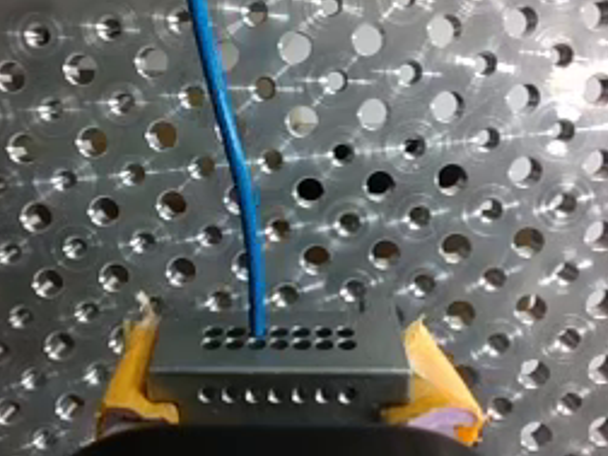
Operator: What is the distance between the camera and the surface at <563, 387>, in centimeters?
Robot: 22 centimeters
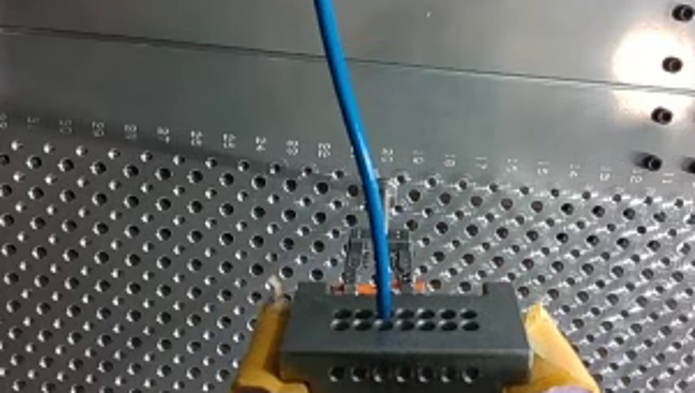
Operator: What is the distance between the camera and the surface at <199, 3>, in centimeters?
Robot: 42 centimeters
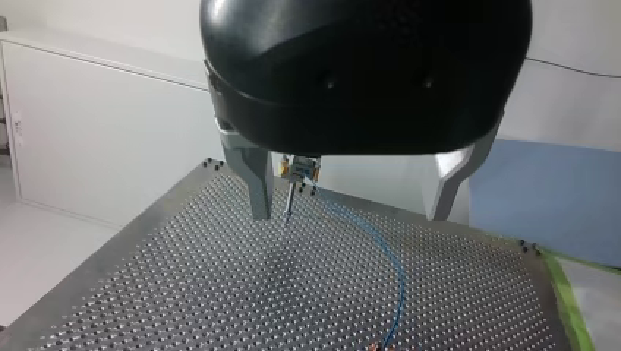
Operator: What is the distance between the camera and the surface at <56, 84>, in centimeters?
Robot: 164 centimeters
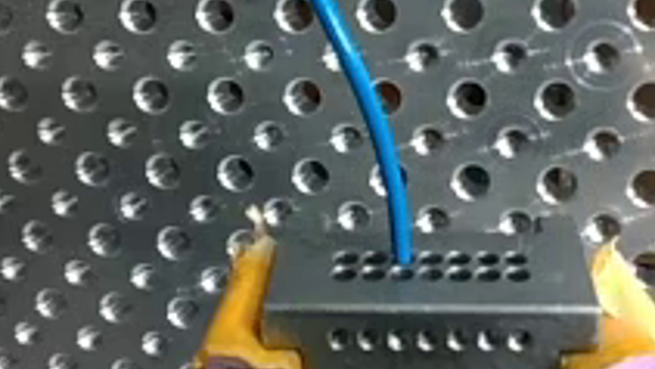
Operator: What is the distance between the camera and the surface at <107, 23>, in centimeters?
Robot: 23 centimeters
